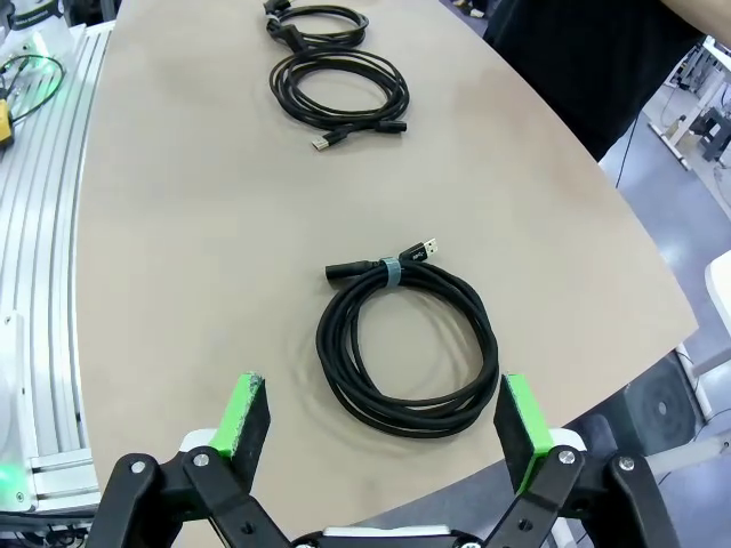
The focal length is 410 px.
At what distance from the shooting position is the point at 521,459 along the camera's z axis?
0.101 m

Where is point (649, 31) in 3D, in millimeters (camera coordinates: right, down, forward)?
(442, -394, 451)

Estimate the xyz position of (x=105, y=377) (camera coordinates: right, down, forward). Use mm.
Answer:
(-186, 67, 249)

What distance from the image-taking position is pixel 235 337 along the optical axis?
0.283 meters

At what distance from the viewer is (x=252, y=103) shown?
1.358 ft

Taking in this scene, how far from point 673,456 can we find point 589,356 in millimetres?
566

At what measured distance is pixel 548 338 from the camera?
0.327m

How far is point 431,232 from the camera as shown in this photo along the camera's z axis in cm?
36.1

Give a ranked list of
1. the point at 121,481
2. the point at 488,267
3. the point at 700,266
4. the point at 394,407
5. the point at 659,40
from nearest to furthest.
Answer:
1. the point at 121,481
2. the point at 394,407
3. the point at 488,267
4. the point at 659,40
5. the point at 700,266

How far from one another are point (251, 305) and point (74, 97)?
0.669 m

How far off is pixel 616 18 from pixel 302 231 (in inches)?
23.52

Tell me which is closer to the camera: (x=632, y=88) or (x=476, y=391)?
(x=476, y=391)

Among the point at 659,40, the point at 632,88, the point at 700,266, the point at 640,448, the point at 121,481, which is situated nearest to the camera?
the point at 121,481

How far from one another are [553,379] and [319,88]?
15.48 inches

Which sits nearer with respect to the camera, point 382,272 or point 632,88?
point 382,272

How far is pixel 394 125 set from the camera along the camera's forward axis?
40.9 centimetres

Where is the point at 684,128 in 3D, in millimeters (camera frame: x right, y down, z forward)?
(2339, -1139, 2253)

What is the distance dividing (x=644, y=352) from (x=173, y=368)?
1.360 ft

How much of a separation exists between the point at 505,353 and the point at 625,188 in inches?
86.56

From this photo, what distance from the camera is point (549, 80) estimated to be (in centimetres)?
62.7

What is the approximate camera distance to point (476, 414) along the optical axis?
0.265 meters

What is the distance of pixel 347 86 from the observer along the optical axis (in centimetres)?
45.5
